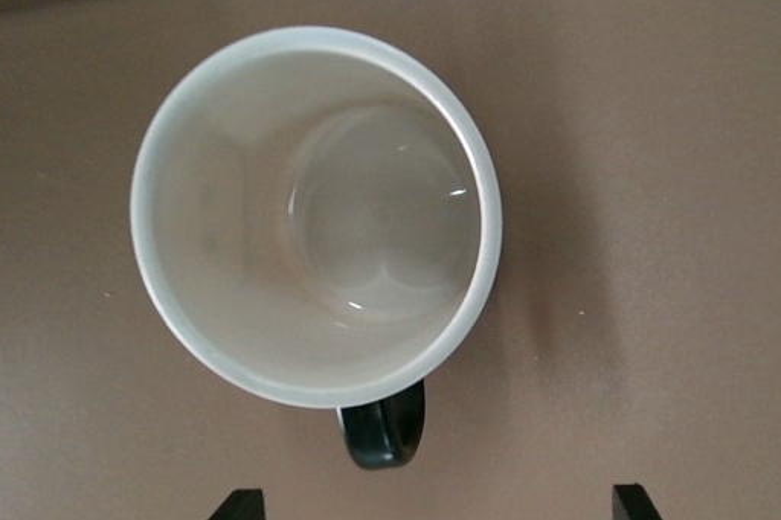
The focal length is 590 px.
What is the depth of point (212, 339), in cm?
15.7
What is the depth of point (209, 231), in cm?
18.3
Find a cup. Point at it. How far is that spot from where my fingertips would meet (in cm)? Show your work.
Where the fingertips would meet: at (440, 494), depth ≈ 16.4 cm
Cup: at (318, 217), depth ≈ 23.4 cm
Ahead = object depth - fingertip depth = 23.4 - 16.4 = 7.0 cm
Right of the fingertips ≈ -5.3 cm
Down from the fingertips ≈ -8.5 cm
Total distance = √(ahead² + right² + down²) = √(7.0² + (-5.3)² + (-8.5)²) = 12.2 cm
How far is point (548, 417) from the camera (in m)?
0.24
